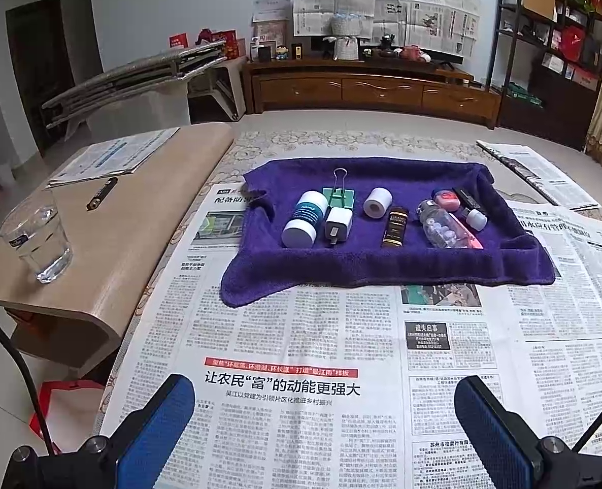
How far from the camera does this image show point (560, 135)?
1869mm

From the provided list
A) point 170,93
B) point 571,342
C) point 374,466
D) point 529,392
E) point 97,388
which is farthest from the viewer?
point 170,93

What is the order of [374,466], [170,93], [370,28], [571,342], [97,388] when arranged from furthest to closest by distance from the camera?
[370,28], [170,93], [97,388], [571,342], [374,466]

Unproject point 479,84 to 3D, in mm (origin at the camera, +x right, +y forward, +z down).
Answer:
(1343, 1932, -1320)

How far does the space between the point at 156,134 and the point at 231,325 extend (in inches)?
20.07

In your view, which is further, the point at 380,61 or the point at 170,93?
the point at 380,61

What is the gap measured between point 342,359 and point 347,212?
17.3cm

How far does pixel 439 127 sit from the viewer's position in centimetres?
183.9

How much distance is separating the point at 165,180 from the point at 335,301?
31.3 cm

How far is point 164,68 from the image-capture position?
3.573ft

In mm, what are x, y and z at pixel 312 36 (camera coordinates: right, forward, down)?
(47, 1838, -1471)

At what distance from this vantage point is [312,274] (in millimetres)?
310

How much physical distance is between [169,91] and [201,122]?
86.9cm

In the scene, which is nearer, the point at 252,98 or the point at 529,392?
the point at 529,392

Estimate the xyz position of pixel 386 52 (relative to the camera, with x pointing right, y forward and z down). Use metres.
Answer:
(0.529, 1.760, -1.313)

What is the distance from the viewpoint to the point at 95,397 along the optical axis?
417 millimetres

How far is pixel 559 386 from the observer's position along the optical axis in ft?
0.653

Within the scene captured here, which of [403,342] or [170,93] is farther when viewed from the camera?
[170,93]

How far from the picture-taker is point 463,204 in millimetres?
406

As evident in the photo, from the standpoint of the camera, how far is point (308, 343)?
0.265 meters

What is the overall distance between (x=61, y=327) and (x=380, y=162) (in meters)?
0.588

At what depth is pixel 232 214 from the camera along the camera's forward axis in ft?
1.390

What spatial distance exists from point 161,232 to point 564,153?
110.23 inches
